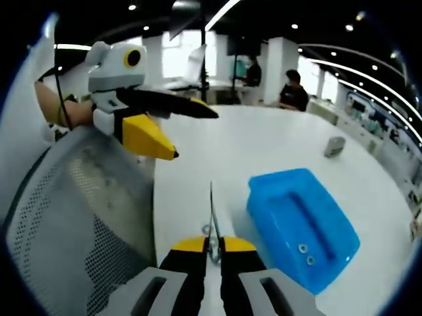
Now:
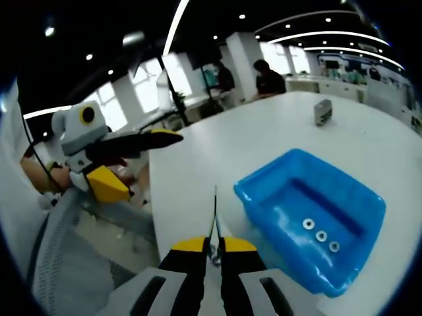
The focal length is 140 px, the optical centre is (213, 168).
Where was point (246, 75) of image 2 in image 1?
[274, 79]
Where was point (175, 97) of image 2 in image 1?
[202, 74]
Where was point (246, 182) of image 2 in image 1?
[260, 181]
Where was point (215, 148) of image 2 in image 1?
[230, 137]
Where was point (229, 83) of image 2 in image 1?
[256, 80]
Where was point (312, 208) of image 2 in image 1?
[302, 223]
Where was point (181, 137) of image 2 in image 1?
[216, 116]
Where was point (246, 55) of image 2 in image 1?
[282, 61]
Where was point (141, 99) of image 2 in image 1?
[164, 63]
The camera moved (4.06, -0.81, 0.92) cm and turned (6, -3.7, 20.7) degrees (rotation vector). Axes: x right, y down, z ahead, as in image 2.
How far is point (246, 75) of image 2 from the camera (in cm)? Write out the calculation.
Match in image 1: (274, 79)
Lens distortion: too large to triangulate
Depth by eye ≈ 309.3 cm
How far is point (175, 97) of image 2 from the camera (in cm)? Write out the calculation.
Match in image 1: (202, 74)
Lens distortion: too large to triangulate
Depth by eye ≈ 78.8 cm
